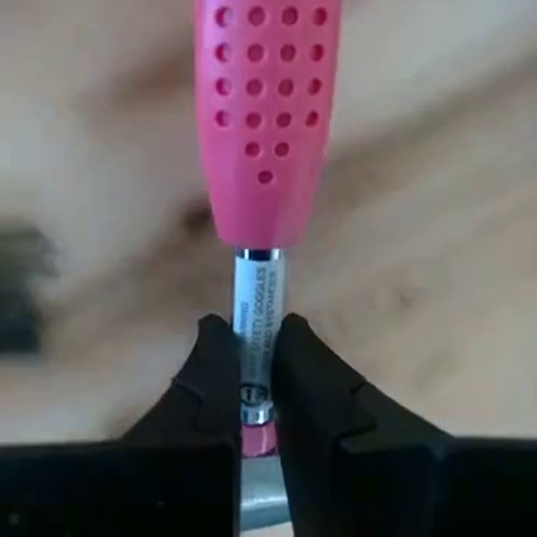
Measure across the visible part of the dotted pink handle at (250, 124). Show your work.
Physical size ≈ 2.2 cm
Opposite edges: (199, 124), (328, 124)
Size in pixels = 328 − 199 = 129 px
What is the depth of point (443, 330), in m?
0.13
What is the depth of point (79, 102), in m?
0.09
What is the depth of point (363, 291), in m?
0.12
